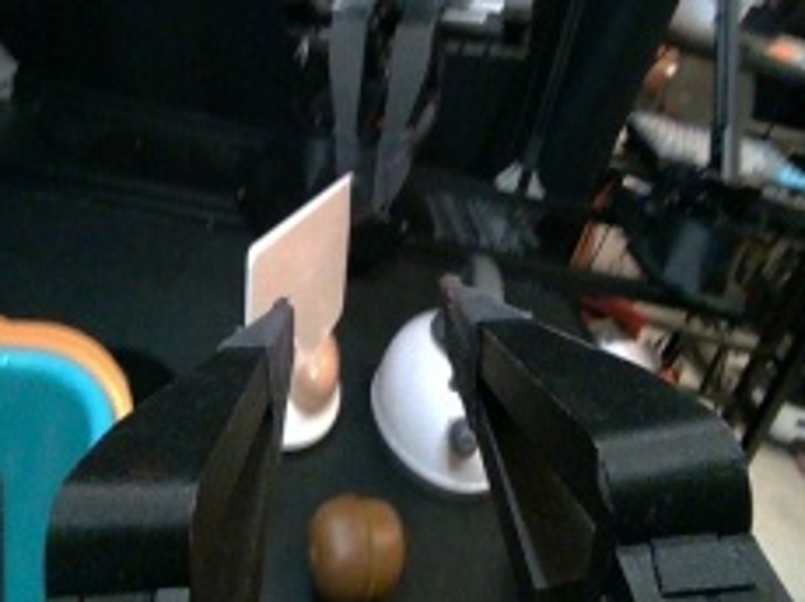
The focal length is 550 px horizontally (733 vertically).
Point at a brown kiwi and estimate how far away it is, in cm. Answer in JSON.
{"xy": [351, 547], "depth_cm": 34.1}
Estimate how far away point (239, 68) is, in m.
0.883
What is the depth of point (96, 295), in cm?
47.9
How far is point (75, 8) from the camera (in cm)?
84.0
